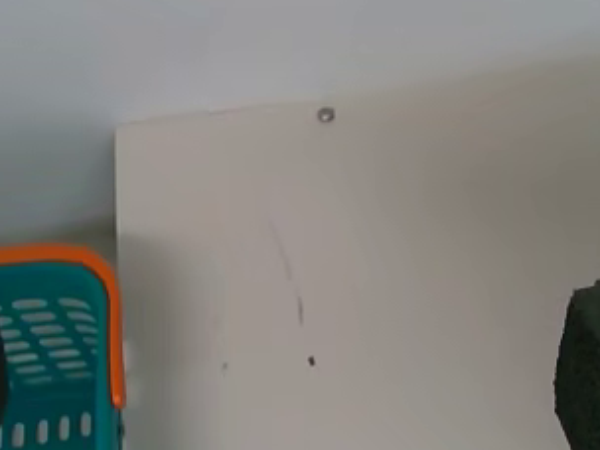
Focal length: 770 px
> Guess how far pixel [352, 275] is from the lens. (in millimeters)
546
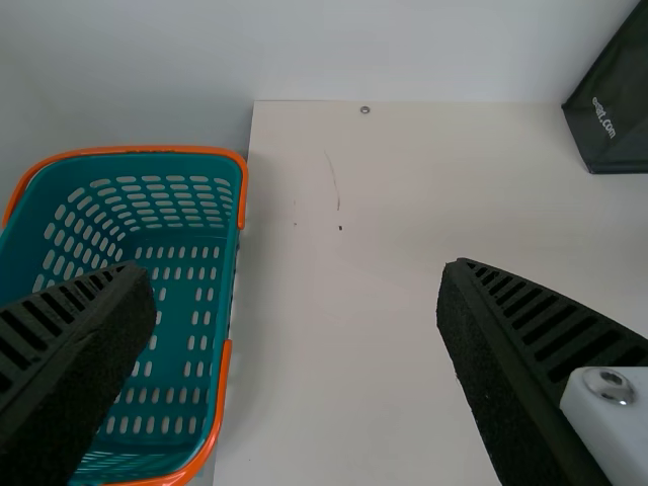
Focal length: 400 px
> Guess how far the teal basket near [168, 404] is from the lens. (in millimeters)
515
